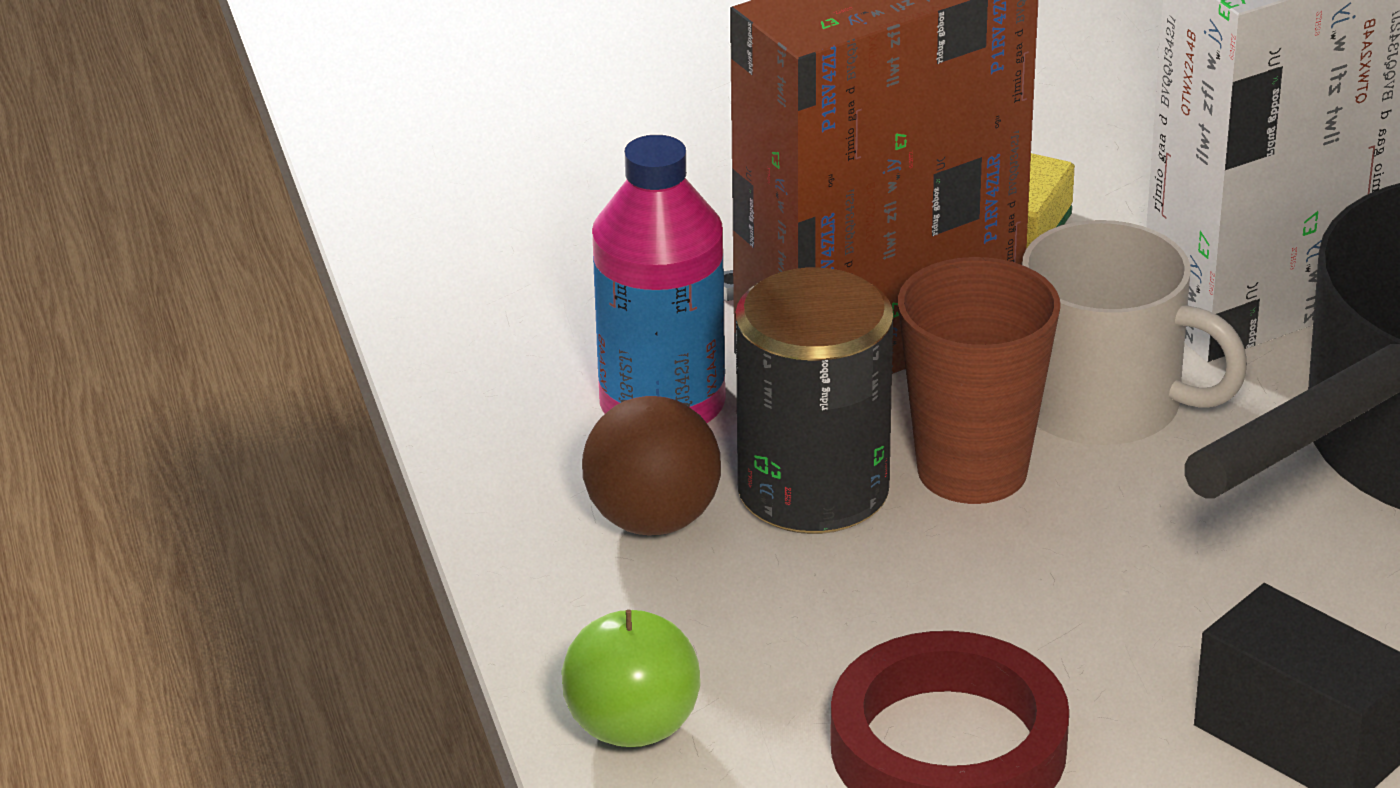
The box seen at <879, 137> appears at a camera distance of 1.62 meters.
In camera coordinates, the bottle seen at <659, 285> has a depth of 1.62 meters.
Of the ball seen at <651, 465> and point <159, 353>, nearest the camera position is the ball seen at <651, 465>.
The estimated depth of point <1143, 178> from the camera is 1.86 meters.
